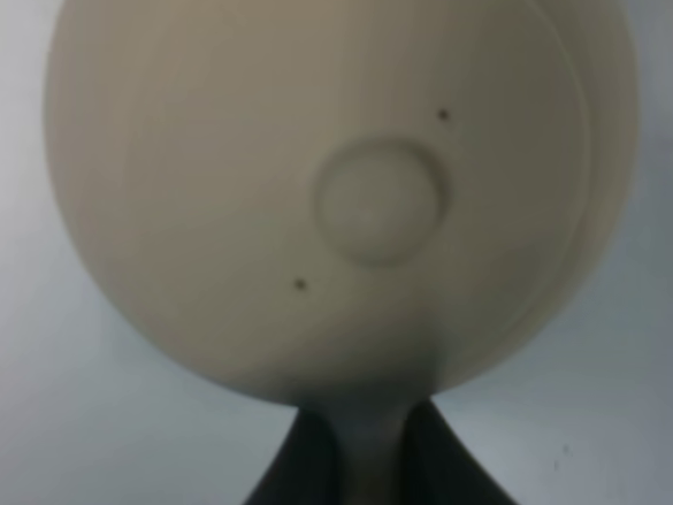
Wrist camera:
Q1. Compare the depth of point [564, 414] and point [91, 272]. Which is farther? Answer in JSON.
A1. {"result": "point [564, 414]"}

Q2. Is point [561, 353] at less than 40 cm from the camera? Answer in JSON.
A2. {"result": true}

Q3. How far does the camera sit from point [101, 402] in centimetres? A rough figure will do. Answer in JSON.
A3. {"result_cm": 18}

Q4. Along the viewing direction, how far away is point [30, 154] in centimetres? A rough figure will do. Answer in JSON.
A4. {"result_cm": 16}

Q5. In this image, is point [100, 427] over 8 cm away from the camera? Answer in JSON.
A5. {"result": true}

Q6. Camera distance of point [122, 366] in centimetres? A rough figure will do. Answer in JSON.
A6. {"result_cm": 18}

Q7. Please give distance of point [30, 154] from point [100, 427]. Use centimetres. A rough figure will do. Answer in JSON.
A7. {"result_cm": 7}

